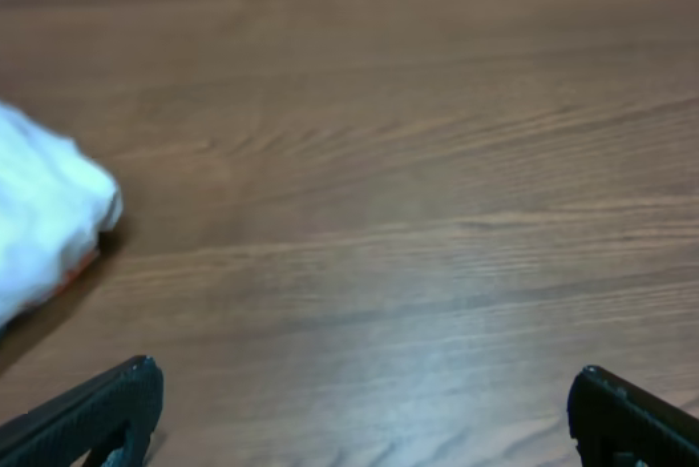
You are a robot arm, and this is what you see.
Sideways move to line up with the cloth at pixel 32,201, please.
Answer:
0.213 m to the left
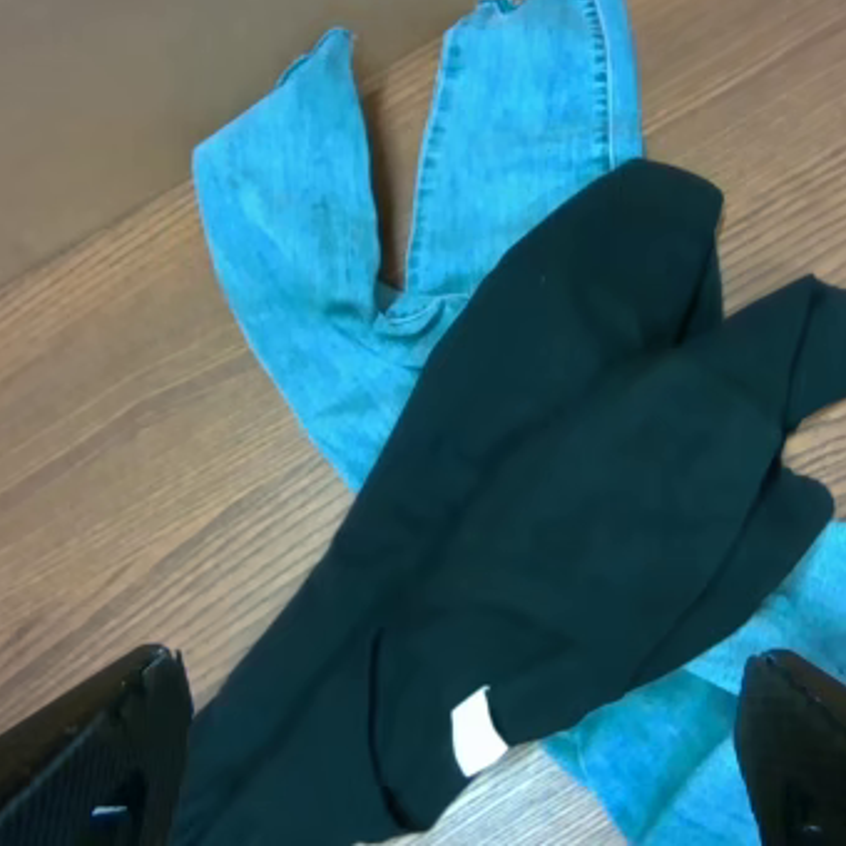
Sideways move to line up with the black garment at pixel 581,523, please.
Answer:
0.060 m to the right
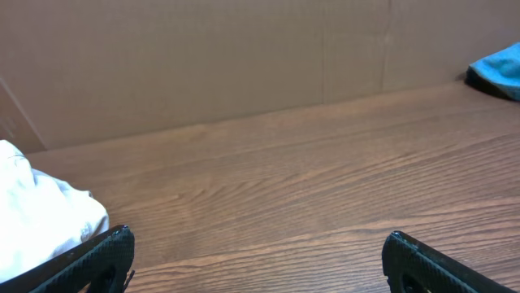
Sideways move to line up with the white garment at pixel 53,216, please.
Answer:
0.204 m to the left
